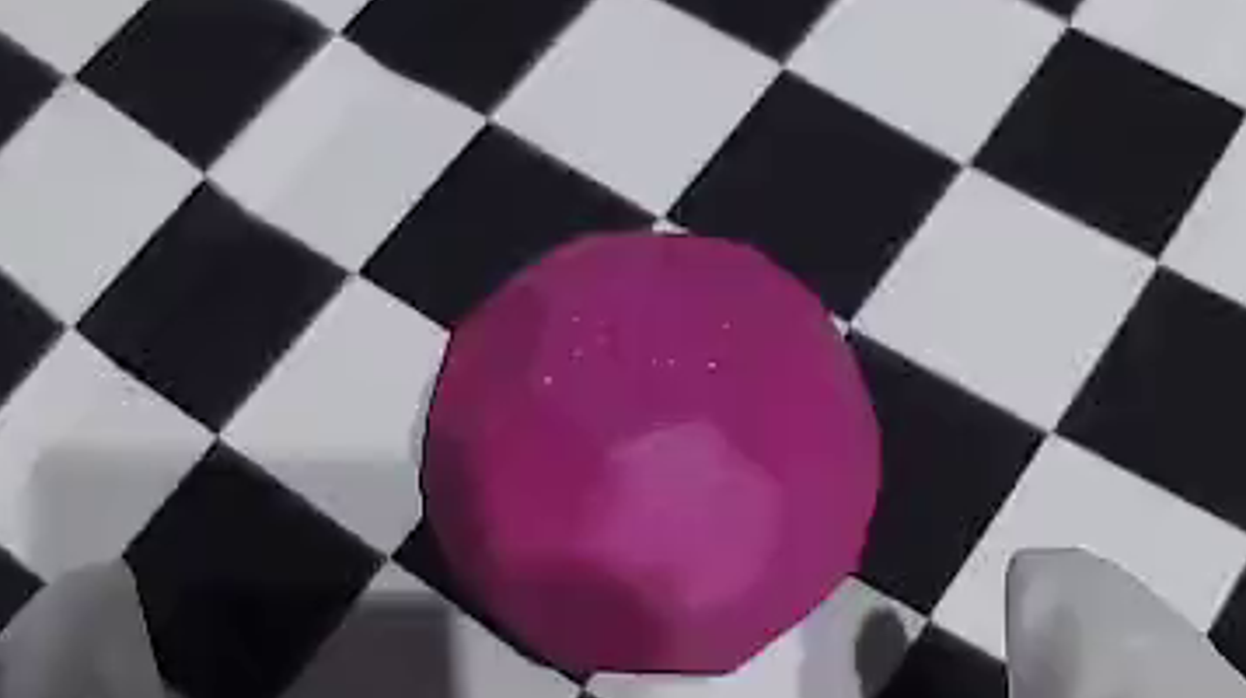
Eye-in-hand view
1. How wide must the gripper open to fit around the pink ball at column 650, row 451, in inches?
1.3 inches
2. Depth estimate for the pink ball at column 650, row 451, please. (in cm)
12.8 centimetres
